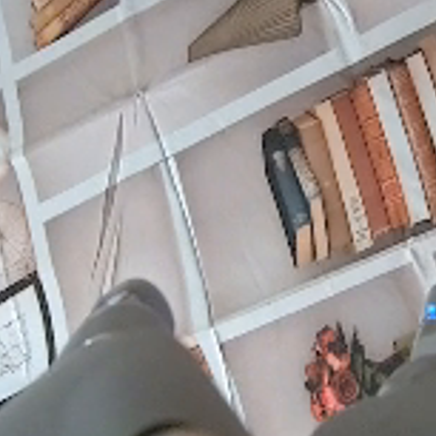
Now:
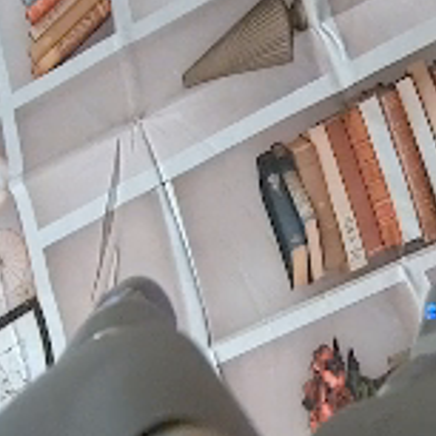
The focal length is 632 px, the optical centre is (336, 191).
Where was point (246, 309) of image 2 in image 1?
[248, 287]
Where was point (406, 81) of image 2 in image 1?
[417, 56]
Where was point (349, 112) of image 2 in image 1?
[356, 88]
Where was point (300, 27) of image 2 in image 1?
out of view
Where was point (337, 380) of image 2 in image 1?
[340, 362]
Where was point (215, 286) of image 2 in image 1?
[217, 263]
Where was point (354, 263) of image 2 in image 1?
[360, 243]
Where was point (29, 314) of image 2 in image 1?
[30, 289]
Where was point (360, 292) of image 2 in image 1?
[365, 273]
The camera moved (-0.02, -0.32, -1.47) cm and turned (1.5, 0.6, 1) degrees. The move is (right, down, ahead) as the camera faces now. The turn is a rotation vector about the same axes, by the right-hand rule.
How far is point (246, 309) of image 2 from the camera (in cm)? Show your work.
Match in image 1: (248, 287)
Lens distortion: small, but non-square pixels can throw off triangulation
Depth by eye: about 55.8 cm
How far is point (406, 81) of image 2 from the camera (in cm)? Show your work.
Match in image 1: (417, 56)
Lens distortion: small, but non-square pixels can throw off triangulation
Depth by eye: about 54.6 cm
